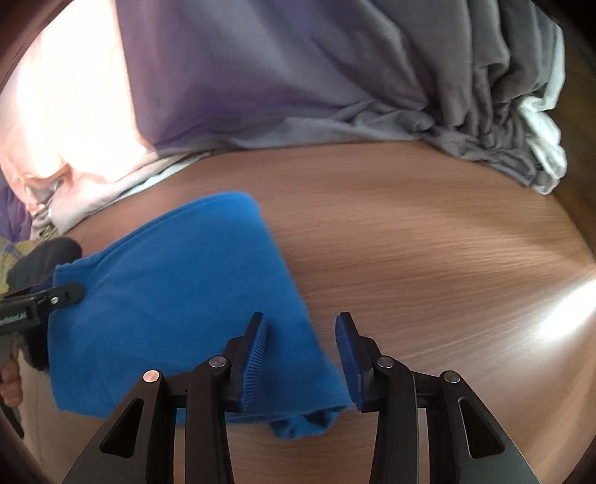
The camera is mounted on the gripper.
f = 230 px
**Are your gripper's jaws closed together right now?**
No, the jaws are open with a gap between them.

**Which object, pixel x=221, y=93 or pixel x=128, y=170, has more distance to the camera?**
Pixel x=128, y=170.

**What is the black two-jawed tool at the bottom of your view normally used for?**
It is used for gripping and picking up objects.

**depth from camera for the spot at x=179, y=283**
0.143 m.

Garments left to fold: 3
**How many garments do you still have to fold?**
3 garments

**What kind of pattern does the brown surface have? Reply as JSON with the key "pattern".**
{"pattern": "wood grain"}

